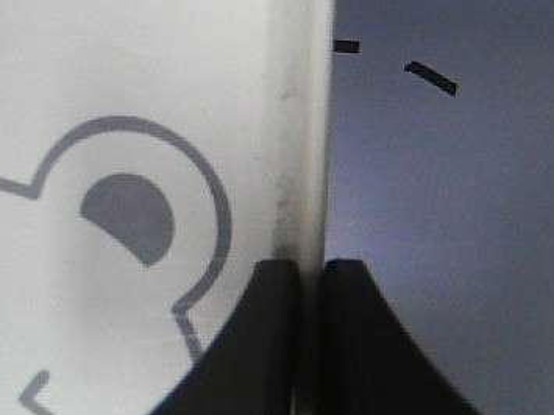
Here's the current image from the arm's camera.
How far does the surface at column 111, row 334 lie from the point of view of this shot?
The depth is 151 mm.
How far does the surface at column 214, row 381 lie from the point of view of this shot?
The depth is 85 mm.
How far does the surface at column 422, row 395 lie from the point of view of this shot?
The depth is 82 mm.
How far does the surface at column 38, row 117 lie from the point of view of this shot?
The depth is 148 mm.
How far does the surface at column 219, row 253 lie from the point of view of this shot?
The depth is 143 mm.
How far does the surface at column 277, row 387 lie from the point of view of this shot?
The depth is 86 mm.
